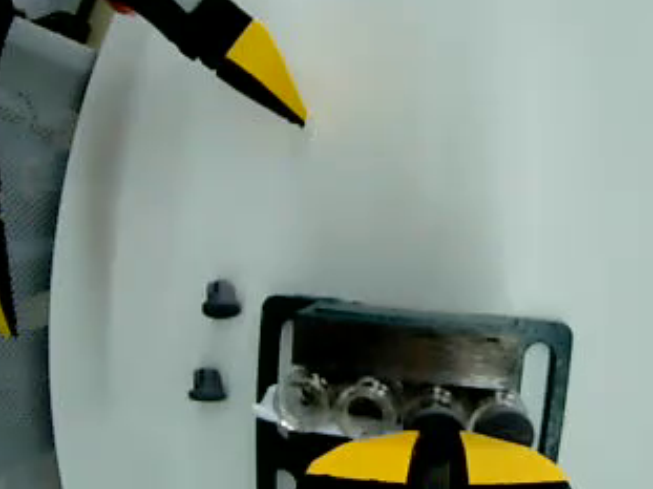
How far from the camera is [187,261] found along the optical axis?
21.6 centimetres

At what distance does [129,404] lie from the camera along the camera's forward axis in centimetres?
22.2

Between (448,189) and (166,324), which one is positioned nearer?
(448,189)

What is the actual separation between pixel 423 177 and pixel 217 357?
128mm

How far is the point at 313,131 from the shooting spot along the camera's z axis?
0.666 ft

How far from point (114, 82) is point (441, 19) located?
0.656 feet

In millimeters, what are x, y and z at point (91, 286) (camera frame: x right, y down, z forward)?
(-140, 26, 236)

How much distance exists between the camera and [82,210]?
24.4 cm

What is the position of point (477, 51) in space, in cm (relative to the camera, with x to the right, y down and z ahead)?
(6.8, -9.1, 18.6)

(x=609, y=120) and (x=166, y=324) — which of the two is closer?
(x=609, y=120)

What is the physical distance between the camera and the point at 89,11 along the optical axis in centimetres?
113.1

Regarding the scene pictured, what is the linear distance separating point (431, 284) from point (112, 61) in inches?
9.46

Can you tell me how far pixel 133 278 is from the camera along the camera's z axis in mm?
226

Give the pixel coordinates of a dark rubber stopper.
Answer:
[435, 422]

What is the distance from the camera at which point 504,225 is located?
17.5 cm

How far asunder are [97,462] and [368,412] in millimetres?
200

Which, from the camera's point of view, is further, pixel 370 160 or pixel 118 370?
pixel 118 370

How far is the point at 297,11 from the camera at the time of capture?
214 mm
